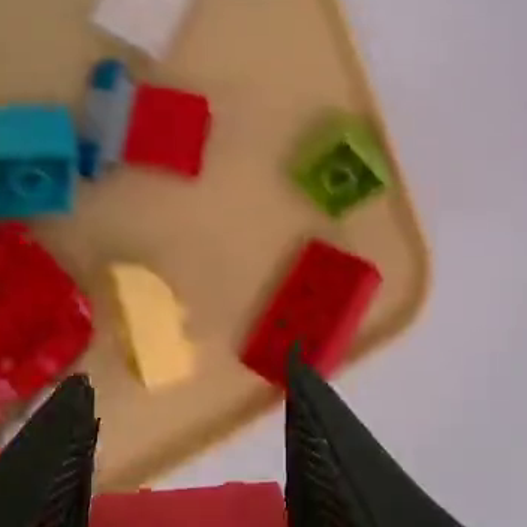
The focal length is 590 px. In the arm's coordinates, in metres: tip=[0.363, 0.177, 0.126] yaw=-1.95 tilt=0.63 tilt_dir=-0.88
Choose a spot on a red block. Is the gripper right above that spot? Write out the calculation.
Red block: at (187, 517)
Going straight down, the gripper lands at: (77, 314)
Offset right in the image ≈ -0.003 m
Offset up in the image ≈ -0.015 m
Image right, in the arm's axes = (cos(yaw), sin(yaw)) = (cos(-1.95), sin(-1.95)) = (-0.370, -0.929)
Image up, in the arm's axes = (-sin(yaw), cos(yaw)) = (0.929, -0.370)
Move = offset right × image right + offset up × image up = -0.003 × (-0.370, -0.929) + (-0.015) × (0.929, -0.370) = (-0.013, 0.008) m
New position = tip + move = (0.363, 0.177) + (-0.013, 0.008) = (0.350, 0.185) m
Length of the move = √((-0.013)² + 0.008²) = 0.015 m
Lined up (within 0.02 m)? 0.015 < 0.02, so yes
